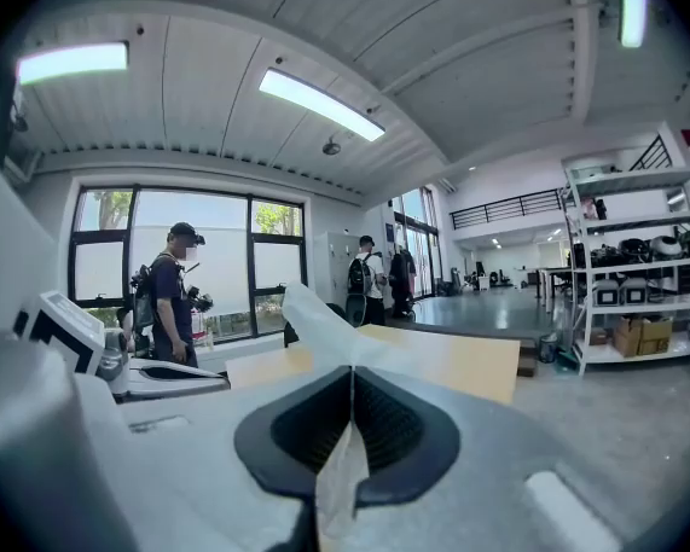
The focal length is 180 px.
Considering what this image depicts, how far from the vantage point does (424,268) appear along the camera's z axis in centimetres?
446.5

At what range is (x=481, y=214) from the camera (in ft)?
11.98

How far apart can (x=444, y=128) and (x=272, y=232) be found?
2635mm

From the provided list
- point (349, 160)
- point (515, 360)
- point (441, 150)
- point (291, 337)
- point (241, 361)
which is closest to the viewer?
point (515, 360)

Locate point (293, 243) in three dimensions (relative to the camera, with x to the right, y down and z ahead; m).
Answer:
(-0.806, -0.503, 2.754)

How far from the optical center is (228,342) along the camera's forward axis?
84.18 inches

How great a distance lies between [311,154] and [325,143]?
0.27m

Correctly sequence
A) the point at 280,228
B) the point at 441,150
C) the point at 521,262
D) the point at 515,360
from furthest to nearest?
the point at 521,262 > the point at 280,228 > the point at 441,150 > the point at 515,360

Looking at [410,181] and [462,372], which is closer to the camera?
[462,372]

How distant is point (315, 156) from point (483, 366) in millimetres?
2617

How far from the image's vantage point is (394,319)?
126.84 inches

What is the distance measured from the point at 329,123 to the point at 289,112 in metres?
0.42

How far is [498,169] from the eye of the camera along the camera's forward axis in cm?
314.0

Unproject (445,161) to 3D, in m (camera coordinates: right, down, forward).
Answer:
(1.308, -1.520, 1.968)

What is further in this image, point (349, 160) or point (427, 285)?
point (427, 285)

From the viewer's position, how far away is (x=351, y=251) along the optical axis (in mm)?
2659

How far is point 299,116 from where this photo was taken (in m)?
1.43

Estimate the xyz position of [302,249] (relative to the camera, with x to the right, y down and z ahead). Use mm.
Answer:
(-675, -422, 2855)

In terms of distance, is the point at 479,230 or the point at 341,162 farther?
the point at 479,230

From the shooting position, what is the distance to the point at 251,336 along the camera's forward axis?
231.6 centimetres

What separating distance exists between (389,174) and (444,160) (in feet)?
2.95

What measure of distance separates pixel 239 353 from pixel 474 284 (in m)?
5.53

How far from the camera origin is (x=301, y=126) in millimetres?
1563
